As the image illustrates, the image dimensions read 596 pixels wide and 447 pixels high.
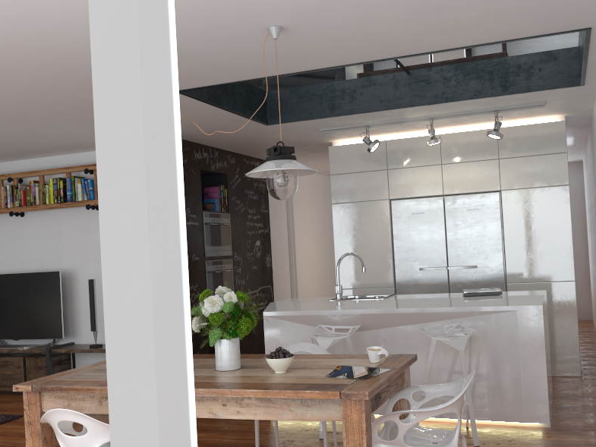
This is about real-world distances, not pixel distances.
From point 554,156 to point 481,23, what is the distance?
3.16 metres

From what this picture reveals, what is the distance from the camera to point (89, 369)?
3.84 m

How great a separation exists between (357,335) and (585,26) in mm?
2707

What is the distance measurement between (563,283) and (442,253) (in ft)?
3.91

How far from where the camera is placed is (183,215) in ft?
3.62

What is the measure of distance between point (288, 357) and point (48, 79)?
2402 millimetres

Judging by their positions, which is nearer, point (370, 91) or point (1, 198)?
point (370, 91)

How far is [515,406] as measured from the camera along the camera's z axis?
4636 millimetres

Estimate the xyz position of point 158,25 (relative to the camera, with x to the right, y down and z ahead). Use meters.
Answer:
(-0.22, -0.31, 1.07)

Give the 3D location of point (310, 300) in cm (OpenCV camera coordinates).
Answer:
(11, 67, 582)

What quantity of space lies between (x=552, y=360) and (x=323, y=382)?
405 cm

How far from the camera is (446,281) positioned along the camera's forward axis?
674 centimetres

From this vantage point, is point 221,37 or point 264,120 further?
point 264,120

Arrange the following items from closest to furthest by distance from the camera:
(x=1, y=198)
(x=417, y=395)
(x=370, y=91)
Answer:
1. (x=417, y=395)
2. (x=370, y=91)
3. (x=1, y=198)

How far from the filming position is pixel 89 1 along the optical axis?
1057mm

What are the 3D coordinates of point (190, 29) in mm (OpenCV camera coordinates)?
(-547, -996, 3500)

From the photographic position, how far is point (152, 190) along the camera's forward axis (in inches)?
40.5

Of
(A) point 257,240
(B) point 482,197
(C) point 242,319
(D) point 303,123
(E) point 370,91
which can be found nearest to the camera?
(C) point 242,319

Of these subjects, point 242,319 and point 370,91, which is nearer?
point 242,319

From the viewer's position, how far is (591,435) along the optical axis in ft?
14.4

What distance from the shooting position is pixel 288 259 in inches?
363

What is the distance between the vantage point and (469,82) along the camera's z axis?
548 cm

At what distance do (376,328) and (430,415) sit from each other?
2065mm
